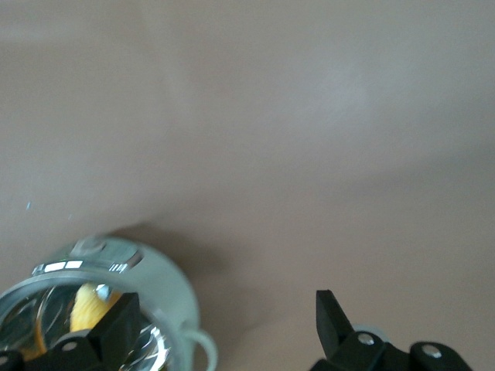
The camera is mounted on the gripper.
Ignoring sideways offset, the corn at [84, 306] is ahead of the fingertips along the approach axis by 16.4 cm.
With the gripper as reference, the pot at [159, 281] sits to the left.
From the hand's current position, the corn at [84, 306] is to the left.
For pointing at the corn at [84, 306], the required shift in the wrist image is down.
